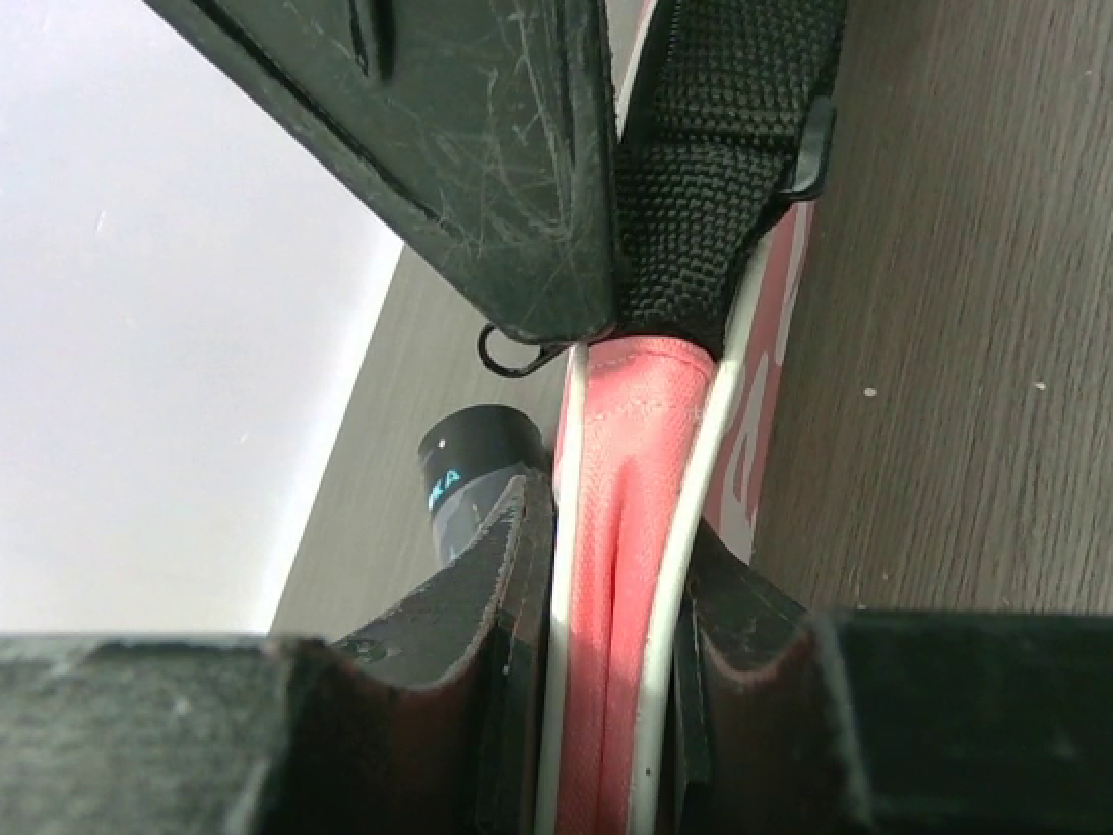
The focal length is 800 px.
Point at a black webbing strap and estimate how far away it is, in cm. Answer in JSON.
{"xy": [715, 129], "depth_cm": 9.9}
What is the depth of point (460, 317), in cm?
58.0
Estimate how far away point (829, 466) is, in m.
0.305
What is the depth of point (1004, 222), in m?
0.283
